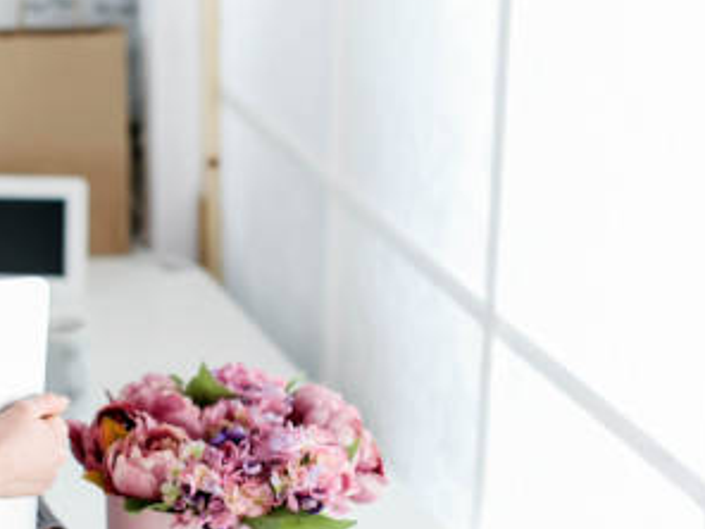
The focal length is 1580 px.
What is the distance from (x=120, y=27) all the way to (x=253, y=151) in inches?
13.0

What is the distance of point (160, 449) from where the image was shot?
137 cm

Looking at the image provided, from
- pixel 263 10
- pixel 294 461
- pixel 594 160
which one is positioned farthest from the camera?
pixel 263 10

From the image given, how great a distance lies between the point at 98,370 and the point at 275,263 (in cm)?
41

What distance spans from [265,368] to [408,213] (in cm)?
40

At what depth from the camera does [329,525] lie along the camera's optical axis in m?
1.36

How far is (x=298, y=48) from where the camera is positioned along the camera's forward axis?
2425 mm

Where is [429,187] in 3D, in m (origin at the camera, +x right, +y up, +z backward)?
(0.10, 0.10, -2.00)

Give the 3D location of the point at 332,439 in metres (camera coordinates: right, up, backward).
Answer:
(-0.02, -0.15, -1.39)

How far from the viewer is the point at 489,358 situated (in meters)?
1.88

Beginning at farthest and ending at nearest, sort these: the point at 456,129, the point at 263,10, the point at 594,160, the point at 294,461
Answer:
the point at 263,10 > the point at 456,129 > the point at 594,160 > the point at 294,461

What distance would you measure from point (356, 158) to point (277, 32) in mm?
377

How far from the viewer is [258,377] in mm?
1469

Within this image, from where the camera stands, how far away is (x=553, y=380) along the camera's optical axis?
1717 millimetres

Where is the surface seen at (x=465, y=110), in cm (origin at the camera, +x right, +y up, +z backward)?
(13, 18, -189)

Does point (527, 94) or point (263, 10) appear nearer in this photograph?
point (527, 94)

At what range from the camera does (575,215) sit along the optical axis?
166 cm

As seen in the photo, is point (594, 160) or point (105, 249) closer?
point (594, 160)

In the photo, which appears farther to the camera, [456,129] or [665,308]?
[456,129]

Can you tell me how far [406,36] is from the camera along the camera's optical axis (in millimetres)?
2043

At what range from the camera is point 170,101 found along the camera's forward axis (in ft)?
9.14

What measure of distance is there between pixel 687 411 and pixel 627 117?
11.2 inches

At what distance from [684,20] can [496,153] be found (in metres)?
0.39
